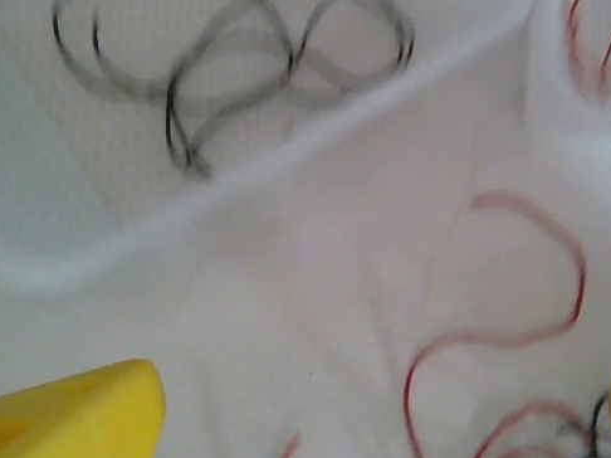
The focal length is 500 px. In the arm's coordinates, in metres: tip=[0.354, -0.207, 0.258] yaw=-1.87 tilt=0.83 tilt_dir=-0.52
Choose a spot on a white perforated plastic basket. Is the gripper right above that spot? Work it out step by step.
White perforated plastic basket: pixel (79, 188)
Where the gripper would land: (302, 385)
Gap right in the picture ≈ -0.148 m
Gap up in the picture ≈ 0.121 m
Picture right, in the arm's axes = (cos(yaw), sin(yaw)) = (cos(-1.87), sin(-1.87)) = (-0.295, -0.956)
Picture up, in the arm's axes = (-sin(yaw), cos(yaw)) = (0.956, -0.295)
Move = gap right × picture right + gap up × picture up = -0.148 × (-0.295, -0.956) + 0.121 × (0.956, -0.295) = (0.159, 0.106) m
New position = tip + move = (0.354, -0.207) + (0.159, 0.106) = (0.513, -0.101) m
Distance to move = √(0.159² + 0.106²) = 0.191 m
Lined up (within 0.02 m)? 0.191 ≥ 0.02, so no
